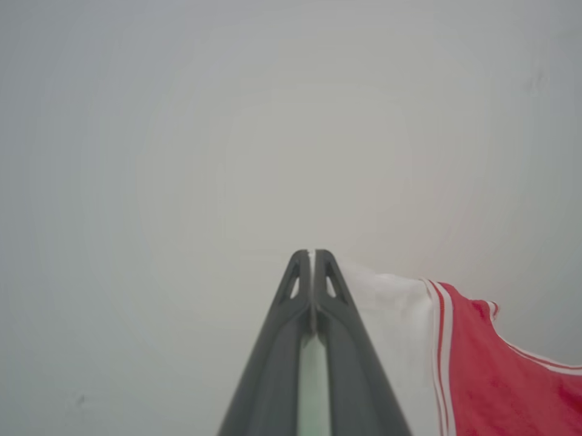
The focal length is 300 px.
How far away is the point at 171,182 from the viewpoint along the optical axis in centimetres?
32.8

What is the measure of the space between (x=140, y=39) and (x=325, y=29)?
0.204 m

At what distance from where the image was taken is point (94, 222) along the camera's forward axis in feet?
1.044

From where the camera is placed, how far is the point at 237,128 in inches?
12.93

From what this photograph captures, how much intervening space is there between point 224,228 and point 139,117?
0.147m

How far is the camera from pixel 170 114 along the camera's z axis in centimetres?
32.3

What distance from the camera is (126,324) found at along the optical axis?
0.312 m

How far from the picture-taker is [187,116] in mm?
324

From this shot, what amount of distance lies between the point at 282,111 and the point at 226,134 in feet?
0.221

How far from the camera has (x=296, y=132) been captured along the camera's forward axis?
1.100 ft

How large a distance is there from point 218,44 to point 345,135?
174 millimetres

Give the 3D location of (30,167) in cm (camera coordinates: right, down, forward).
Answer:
(-26.5, -5.2, 31.3)

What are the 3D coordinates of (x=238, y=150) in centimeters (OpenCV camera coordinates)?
(-5.7, -7.5, 33.1)

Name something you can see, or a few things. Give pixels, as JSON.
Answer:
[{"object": "garment", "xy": [505, 363]}]

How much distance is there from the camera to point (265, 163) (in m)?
0.334
